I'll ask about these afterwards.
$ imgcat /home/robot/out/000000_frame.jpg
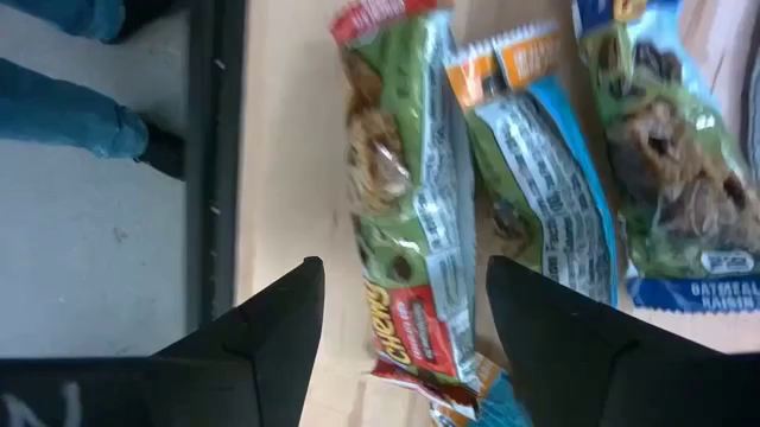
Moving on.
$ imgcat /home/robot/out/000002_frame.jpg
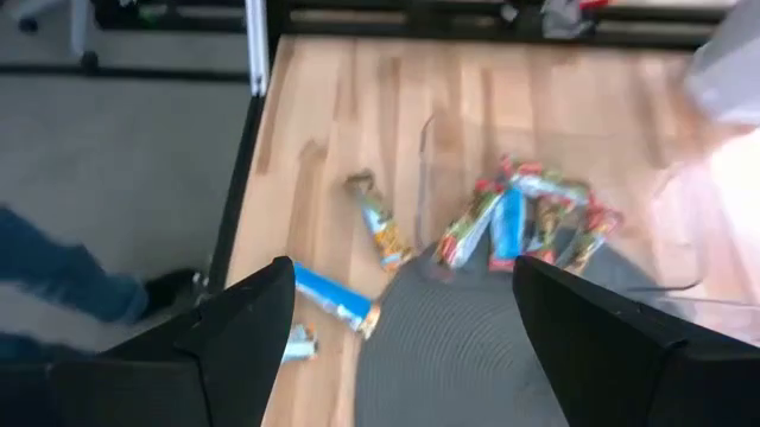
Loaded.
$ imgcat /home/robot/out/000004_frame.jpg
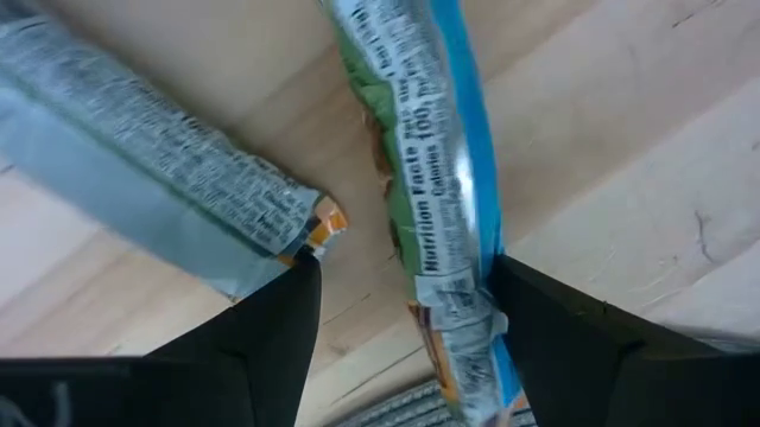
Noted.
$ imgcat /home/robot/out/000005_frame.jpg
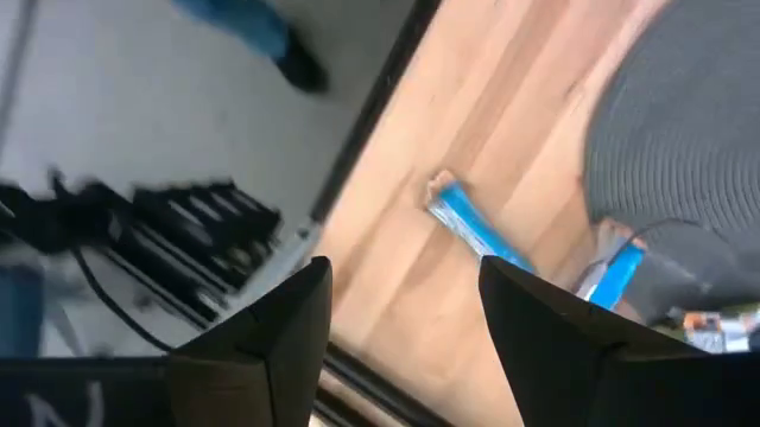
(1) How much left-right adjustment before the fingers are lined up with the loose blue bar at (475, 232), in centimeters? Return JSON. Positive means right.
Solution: {"right_cm": 7.6}
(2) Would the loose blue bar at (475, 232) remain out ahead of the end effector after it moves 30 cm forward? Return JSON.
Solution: {"result": false}
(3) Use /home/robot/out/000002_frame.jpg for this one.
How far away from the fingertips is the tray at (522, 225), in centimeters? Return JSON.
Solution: {"result_cm": 36.8}
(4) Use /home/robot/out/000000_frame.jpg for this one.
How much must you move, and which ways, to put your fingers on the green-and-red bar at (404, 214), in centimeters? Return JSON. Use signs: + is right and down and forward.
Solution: {"right_cm": -0.3, "down_cm": -1.5, "forward_cm": 0.8}
